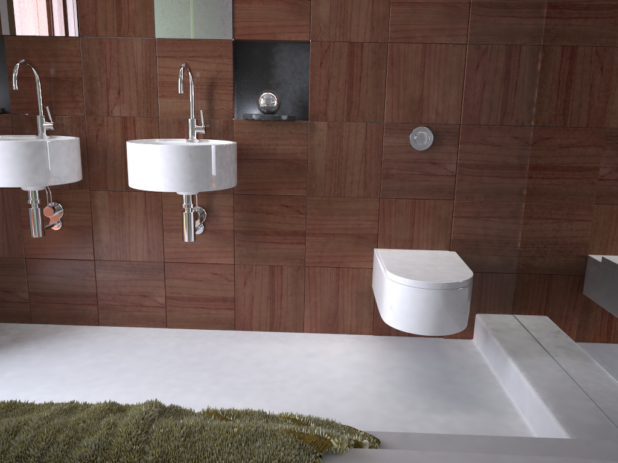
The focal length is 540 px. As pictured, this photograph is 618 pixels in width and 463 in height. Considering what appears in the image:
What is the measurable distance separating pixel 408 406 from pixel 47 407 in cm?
127

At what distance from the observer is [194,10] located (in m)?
2.16

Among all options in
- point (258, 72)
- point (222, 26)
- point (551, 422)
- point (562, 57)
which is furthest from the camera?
point (258, 72)

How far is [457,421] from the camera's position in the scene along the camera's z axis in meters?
1.77

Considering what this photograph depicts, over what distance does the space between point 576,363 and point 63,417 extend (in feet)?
5.21

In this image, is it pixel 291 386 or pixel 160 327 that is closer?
pixel 291 386

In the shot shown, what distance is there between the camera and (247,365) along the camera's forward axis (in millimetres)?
2129

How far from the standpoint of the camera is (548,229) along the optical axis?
2031mm

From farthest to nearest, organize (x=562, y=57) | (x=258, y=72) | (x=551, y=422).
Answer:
(x=258, y=72), (x=562, y=57), (x=551, y=422)

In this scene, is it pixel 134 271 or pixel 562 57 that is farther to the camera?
pixel 134 271

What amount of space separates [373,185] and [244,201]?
22.2 inches

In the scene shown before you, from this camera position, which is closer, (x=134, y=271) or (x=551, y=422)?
(x=551, y=422)

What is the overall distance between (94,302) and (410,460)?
2001mm

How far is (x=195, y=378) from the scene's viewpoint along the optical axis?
202cm

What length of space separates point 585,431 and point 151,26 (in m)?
2.11

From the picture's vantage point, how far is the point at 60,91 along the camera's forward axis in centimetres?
225

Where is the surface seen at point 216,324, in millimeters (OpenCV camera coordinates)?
(-425, 428, 2456)

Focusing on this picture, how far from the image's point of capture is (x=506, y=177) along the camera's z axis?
2.26 metres

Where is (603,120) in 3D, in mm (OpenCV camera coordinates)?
(908, -342, 1652)

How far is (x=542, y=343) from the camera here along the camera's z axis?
6.73 feet

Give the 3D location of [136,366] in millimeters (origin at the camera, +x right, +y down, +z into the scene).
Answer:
(-678, 531, 2098)

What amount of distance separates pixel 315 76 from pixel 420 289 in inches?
38.8

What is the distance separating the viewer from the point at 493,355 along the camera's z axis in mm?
2129
